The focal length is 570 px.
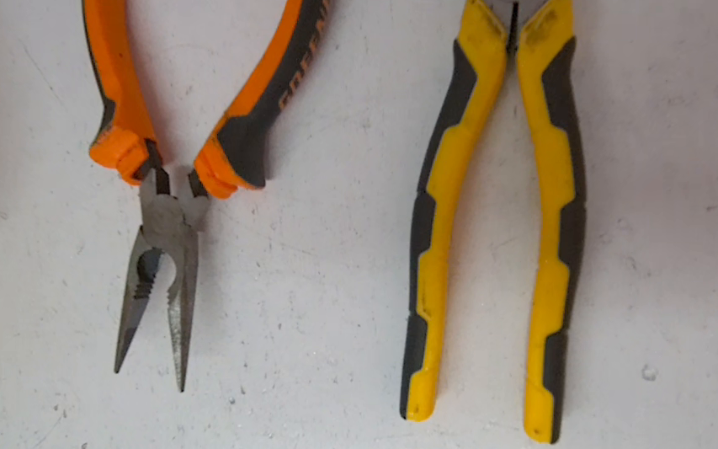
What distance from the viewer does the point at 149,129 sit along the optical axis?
0.724 ft

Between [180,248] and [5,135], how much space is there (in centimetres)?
10.8

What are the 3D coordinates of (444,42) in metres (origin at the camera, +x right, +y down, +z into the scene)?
(0.029, -0.056, 0.199)

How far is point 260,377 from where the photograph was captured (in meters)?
0.216

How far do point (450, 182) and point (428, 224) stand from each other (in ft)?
0.046

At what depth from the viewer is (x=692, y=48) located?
17.7 cm

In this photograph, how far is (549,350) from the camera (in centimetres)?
17.1

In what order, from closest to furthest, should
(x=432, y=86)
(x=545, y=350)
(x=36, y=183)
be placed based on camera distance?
(x=545, y=350) < (x=432, y=86) < (x=36, y=183)

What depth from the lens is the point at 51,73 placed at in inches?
9.71

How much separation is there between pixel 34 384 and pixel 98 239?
0.229 feet

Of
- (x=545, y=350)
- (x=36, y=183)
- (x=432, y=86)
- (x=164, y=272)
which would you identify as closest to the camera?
(x=545, y=350)

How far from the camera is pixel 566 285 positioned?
17.1cm

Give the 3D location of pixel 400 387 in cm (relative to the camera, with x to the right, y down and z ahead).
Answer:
(1.5, 5.5, 19.9)

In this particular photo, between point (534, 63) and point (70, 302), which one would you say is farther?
point (70, 302)

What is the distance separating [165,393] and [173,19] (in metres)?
0.137

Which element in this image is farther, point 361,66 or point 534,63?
point 361,66

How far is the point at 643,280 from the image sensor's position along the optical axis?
0.178m

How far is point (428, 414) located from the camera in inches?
7.23

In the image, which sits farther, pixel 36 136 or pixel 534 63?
pixel 36 136

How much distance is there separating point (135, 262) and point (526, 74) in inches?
5.82

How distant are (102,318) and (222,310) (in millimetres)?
57

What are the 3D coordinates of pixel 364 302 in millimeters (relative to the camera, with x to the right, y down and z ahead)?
(2, 27, 205)

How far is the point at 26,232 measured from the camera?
0.249 meters
